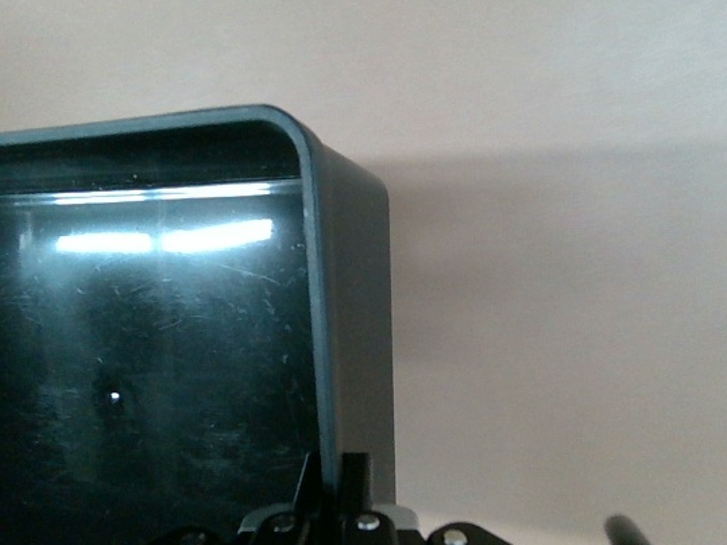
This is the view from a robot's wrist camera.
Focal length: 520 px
Depth of the spot at pixel (171,204) from the viewer?
Around 233 mm.
How distant is the spot at pixel (626,424) from the spot at pixel (586,167)?
The distance is about 168 mm.
How far would I have to move to get from the spot at pixel (278,468) to the spot at pixel (549,259) in a straight line?
That's roughly 201 mm.
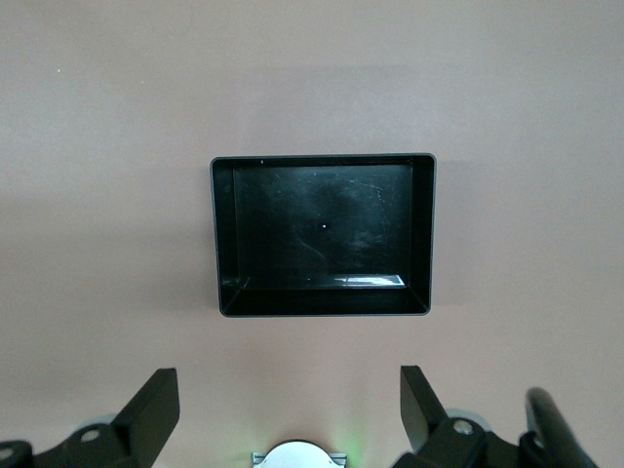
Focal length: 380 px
Depth of the spot at pixel (214,276) from the viewer?
Around 670 mm.
How distant is the spot at pixel (400,234) from the spot at pixel (24,192)?
The distance is about 657 mm.
How far would I have to move to get from the spot at pixel (365,424) to the spot at pixel (55,206) in a straight line?
That's roughly 691 mm.
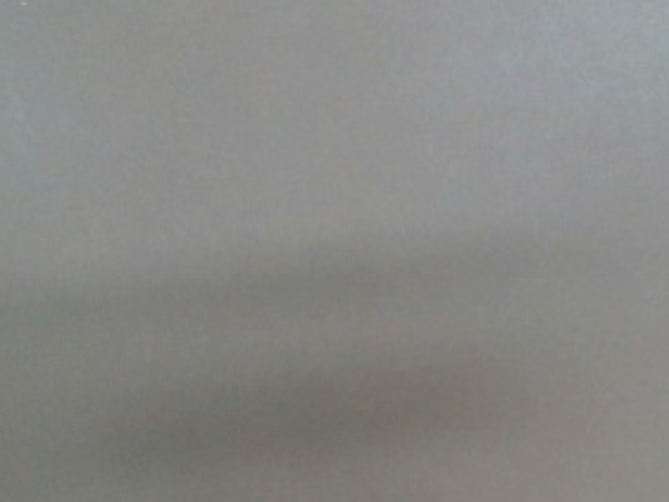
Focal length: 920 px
Depth of the spot at pixel (667,103) from the viewer?
Around 580 mm.
How distant is the spot at pixel (296,220) from the spot at pixel (105,341)?
The distance is about 163 mm.
How far would I have to move to get from the spot at pixel (265,496) to the spot at pixel (205,334) in a straight line?
That's roughly 124 mm.
